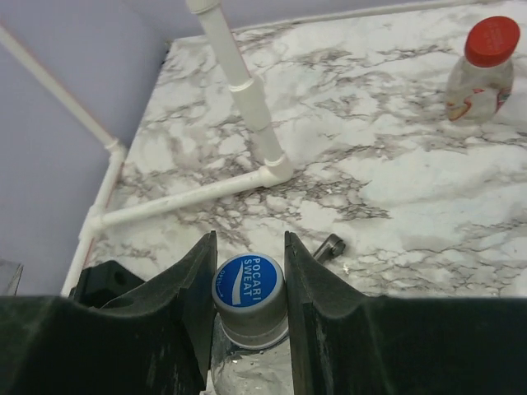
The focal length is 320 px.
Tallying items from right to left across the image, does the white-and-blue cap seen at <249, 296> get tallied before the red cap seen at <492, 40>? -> no
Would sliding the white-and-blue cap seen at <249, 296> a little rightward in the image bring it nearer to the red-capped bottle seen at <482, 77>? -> yes
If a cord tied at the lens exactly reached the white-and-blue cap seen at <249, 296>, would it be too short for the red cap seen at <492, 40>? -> yes
